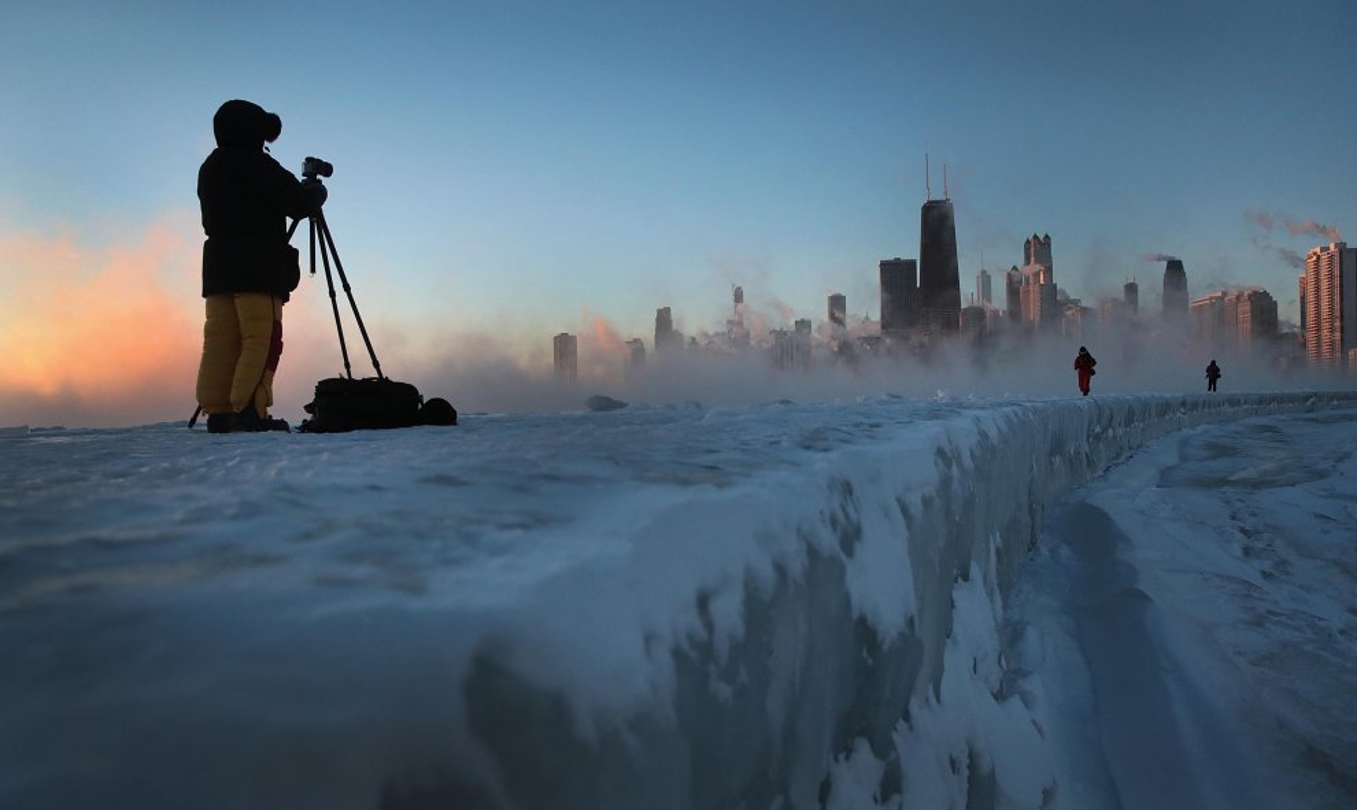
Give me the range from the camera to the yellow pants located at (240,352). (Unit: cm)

483 cm or so.

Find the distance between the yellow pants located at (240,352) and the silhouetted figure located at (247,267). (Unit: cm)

It's about 48 cm.

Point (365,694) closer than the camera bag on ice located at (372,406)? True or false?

True.

